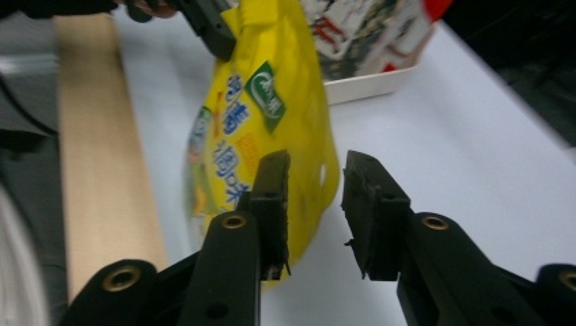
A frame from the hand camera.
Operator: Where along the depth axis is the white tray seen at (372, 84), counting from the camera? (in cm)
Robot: 33.6 cm
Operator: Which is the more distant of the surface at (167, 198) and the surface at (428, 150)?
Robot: The surface at (428, 150)
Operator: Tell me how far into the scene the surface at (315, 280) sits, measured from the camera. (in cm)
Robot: 25.0 cm
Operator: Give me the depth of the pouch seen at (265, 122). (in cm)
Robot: 13.6 cm
